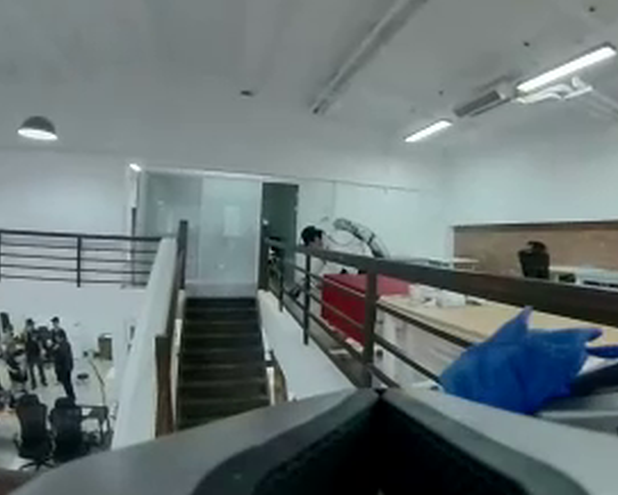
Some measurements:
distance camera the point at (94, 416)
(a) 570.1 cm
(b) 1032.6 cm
(a)

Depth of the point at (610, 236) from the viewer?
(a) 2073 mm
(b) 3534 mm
(b)

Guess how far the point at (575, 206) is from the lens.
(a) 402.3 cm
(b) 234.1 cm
(a)

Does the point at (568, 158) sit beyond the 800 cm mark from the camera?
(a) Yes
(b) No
(b)

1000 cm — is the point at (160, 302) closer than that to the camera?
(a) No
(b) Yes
(b)

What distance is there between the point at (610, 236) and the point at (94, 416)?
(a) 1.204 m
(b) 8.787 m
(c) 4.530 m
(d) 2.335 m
(b)

